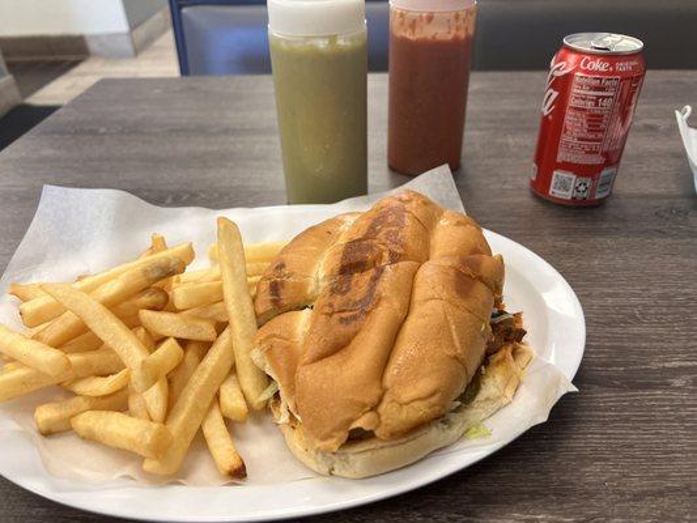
Prompt: Could you tell me the width of the sandwich bun top (millimetres)? Reply in plain English.
Response: Looks like 114 mm.

Prompt: how wide would u say the red sauce near [428, 92] is
Report lengths in millimetres. Reply in plain English.
Response: It measures about 56 mm.

Prompt: Tell me the width of the green sauce near [322, 115] in the real world. Report lengths in millimetres. Reply in plain English.
Response: Probably around 61 mm.

Prompt: Set the gripper width for the red and silver can near [586, 117]: how wide is it (millimetres)? Reply in plain English.
Response: 58 mm

Prompt: i wonder if the french fry near [239, 311] is wider than 30 mm
Response: No

Prompt: Please report the distance between the lens and the french fry near [239, 311]. Report lengths in millimetres. Reply in plain English.
Response: The french fry near [239, 311] sits about 436 mm away.

Prompt: What length does the french fry near [239, 311] have (millimetres)? Reply in plain English.
Response: I'd say 105 mm.

